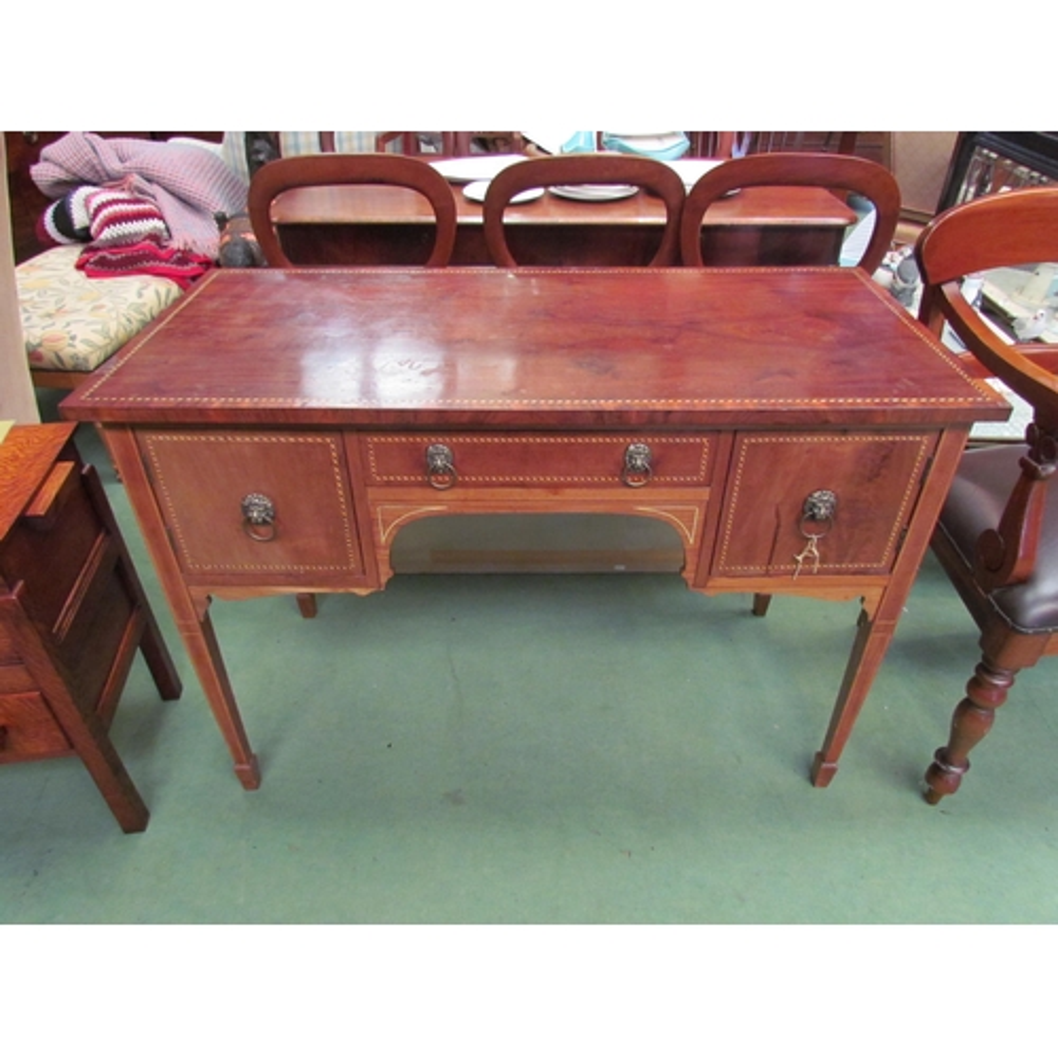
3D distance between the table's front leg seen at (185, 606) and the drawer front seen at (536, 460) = 0.59 m
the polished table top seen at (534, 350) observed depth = 1.34 m
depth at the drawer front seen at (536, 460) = 1.27 m
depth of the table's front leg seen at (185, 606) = 1.41 m
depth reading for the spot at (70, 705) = 1.39 m
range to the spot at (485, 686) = 1.85 m
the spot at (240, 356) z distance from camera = 1.32 m
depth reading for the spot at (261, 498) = 1.29 m
